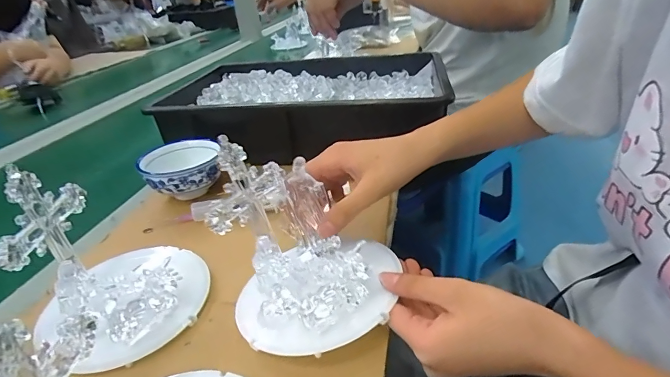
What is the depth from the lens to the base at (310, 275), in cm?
28.5
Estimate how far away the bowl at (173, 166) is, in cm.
48.6
